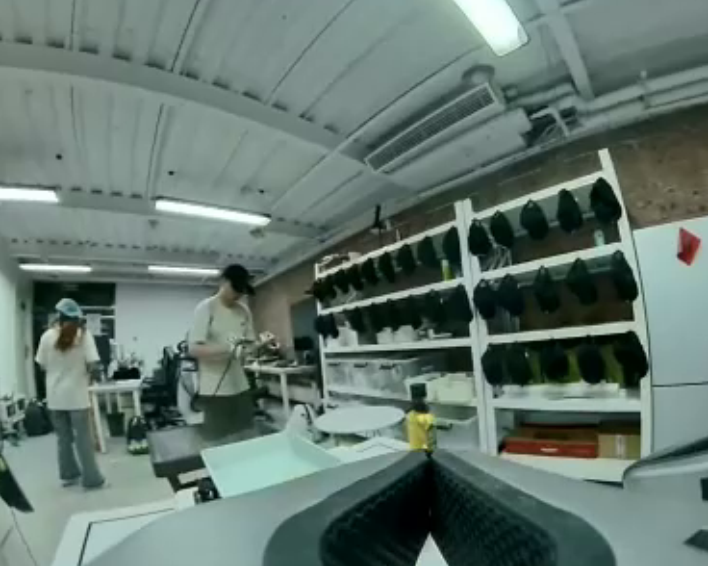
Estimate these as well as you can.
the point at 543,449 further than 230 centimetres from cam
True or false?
False.

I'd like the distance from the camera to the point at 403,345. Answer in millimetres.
Roughly 2485 millimetres.

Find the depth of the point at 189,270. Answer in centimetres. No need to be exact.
Roughly 548 centimetres.

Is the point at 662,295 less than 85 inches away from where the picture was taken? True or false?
True.

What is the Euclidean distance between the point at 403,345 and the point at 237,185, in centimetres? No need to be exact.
Roughly 285 centimetres.

